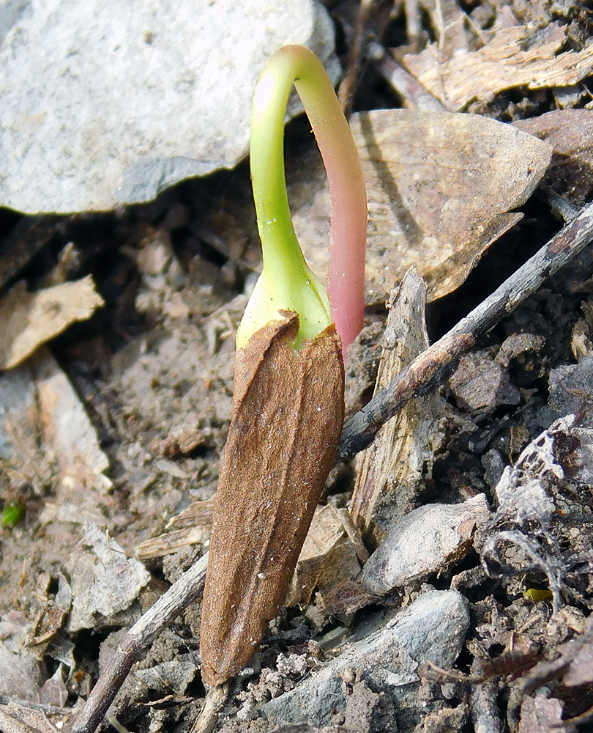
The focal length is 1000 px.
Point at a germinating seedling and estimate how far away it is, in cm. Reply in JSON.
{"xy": [284, 375], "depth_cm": 4.5}
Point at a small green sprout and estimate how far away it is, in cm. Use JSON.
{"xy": [276, 210], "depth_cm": 4.5}
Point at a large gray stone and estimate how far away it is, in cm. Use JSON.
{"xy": [381, 660], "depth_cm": 4.2}
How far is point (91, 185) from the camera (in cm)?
5.9
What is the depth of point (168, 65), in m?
0.058
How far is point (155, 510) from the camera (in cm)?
5.4
